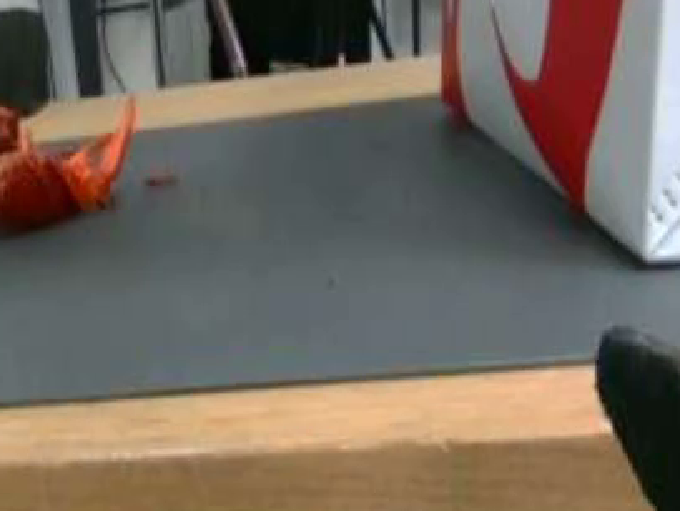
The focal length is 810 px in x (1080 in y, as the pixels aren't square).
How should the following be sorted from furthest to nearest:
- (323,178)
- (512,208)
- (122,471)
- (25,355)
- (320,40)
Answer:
1. (320,40)
2. (323,178)
3. (512,208)
4. (25,355)
5. (122,471)

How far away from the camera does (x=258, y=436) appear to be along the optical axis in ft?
0.618

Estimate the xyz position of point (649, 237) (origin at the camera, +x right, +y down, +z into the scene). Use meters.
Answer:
(0.089, -0.004, 0.259)

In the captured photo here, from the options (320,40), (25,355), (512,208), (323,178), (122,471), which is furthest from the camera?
(320,40)

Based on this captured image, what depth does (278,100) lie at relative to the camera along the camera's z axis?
0.670 meters

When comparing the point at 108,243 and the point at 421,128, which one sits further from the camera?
the point at 421,128

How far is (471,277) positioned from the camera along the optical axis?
266 millimetres

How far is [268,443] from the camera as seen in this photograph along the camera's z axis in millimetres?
185

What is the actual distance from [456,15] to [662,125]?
20.6cm

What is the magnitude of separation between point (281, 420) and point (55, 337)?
0.096m

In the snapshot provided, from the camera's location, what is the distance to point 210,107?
70.0 centimetres

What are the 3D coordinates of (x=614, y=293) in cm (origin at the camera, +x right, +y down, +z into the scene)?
(7.6, 0.9, 24.6)

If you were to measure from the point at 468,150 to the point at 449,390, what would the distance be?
0.232 m

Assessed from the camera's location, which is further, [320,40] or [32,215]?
[320,40]

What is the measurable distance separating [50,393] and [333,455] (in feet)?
0.274

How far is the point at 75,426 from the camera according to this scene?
197 millimetres

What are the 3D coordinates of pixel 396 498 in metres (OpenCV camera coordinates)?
(0.012, 0.041, 0.186)

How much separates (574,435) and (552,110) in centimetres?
15.2

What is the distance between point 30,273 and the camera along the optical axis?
309mm

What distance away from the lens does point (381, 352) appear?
0.223 meters

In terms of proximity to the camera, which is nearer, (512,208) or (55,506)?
(55,506)

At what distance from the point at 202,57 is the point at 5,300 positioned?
2.363 metres

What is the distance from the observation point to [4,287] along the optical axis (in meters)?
0.299
